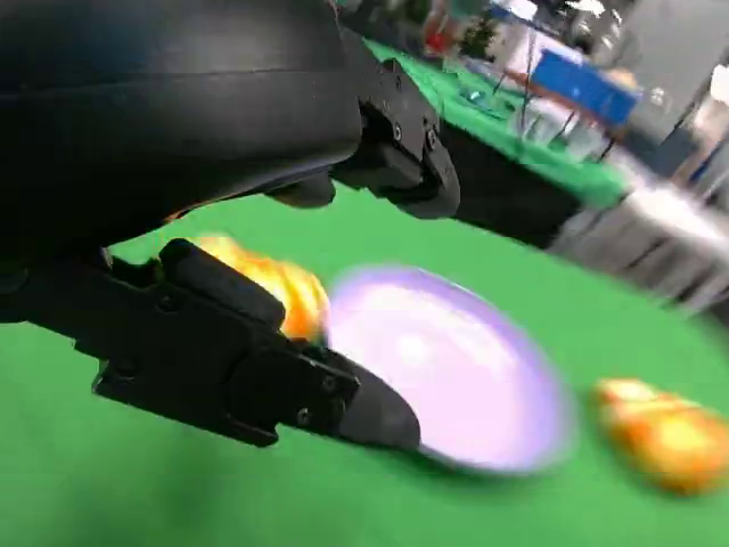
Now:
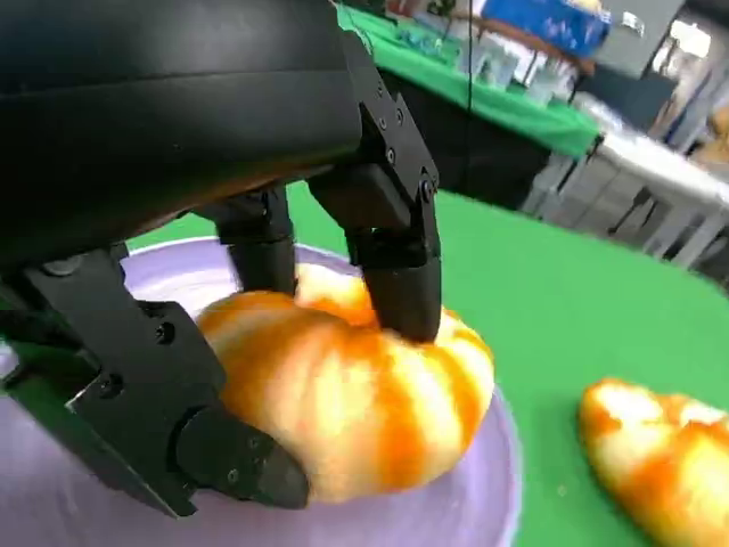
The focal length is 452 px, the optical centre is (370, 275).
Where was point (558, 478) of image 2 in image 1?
[580, 431]
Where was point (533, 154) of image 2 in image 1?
[566, 201]
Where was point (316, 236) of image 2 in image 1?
[422, 266]
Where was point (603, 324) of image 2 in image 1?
[614, 347]
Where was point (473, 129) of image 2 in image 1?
[517, 177]
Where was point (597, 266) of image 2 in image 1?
[613, 304]
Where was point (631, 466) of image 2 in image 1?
[624, 428]
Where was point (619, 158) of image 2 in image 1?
[640, 212]
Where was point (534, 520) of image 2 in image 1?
[566, 449]
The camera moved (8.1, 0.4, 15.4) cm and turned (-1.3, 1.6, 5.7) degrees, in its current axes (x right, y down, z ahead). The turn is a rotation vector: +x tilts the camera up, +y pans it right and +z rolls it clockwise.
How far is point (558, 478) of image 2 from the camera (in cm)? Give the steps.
Same point in image 1: (580, 431)
Lens distortion: small
Without the rotation = (580, 431) rotated by (1.3, -1.6, -5.7) degrees = (577, 397)
Shift in y = 397 − 478 = -81 px
Pixels from centre = 397 − 275 = 122 px
Depth = (focal length × move down − pixels from centre × move ahead) / shift = (452 × 0.4 − 122 × 15.4) / (-81) = (180.8 − 1878.8) / (-81) = -1698 / (-81) = 21.0 cm
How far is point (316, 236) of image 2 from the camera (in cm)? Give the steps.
Same point in image 1: (422, 266)
Lens distortion: small
Without the rotation = (422, 266) rotated by (1.3, -1.6, -5.7) degrees = (408, 251)
Shift in x = 408 − 316 = 92 px
Pixels from centre = 408 − 370 = 38 px
Depth = (focal length × move right − pixels from centre × move ahead) / shift = (452 × 8.1 − 38 × 15.4) / 92 = (3661.2 − 585.2) / 92 = 3076 / 92 = 33.4 cm
